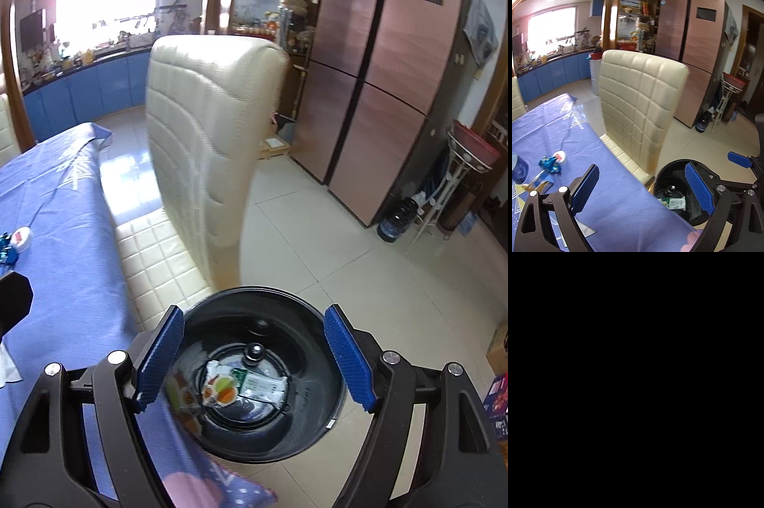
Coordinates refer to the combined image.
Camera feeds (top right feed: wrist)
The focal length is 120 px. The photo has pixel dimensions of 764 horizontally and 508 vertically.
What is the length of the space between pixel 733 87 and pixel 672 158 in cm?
110.9

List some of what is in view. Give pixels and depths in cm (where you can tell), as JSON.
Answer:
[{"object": "pink fridge", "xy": [698, 48], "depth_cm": 94.4}, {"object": "small white container", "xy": [560, 156], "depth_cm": 24.8}, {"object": "blue can", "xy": [517, 167]}, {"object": "crumpled blue wrapper", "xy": [549, 163], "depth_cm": 20.6}, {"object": "cream quilted chair", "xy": [640, 108], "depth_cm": 39.4}, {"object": "blue tablecloth", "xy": [612, 194], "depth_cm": 21.0}]

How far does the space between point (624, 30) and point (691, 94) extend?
1.51 metres

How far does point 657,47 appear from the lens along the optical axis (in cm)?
133.1

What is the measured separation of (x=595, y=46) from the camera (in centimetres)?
278.5

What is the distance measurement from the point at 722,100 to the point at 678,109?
67.9 cm

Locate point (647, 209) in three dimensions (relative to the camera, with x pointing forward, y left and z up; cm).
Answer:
(19.0, -1.7, -16.2)

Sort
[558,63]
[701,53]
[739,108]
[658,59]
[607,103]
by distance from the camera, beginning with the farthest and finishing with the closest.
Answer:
1. [739,108]
2. [558,63]
3. [701,53]
4. [607,103]
5. [658,59]

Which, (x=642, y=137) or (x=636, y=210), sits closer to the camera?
(x=636, y=210)

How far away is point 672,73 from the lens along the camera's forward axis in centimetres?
26.7

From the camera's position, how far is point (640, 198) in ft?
0.68

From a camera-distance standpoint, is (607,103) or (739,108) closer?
(607,103)

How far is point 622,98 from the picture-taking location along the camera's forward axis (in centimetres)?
46.1

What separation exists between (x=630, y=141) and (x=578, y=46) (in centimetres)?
340.5

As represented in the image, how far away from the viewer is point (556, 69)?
6.894ft

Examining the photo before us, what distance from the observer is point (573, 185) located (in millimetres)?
75

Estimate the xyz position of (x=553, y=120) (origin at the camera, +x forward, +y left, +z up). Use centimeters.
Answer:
(36.6, 31.9, 2.5)

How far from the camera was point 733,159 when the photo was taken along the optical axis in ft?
0.51
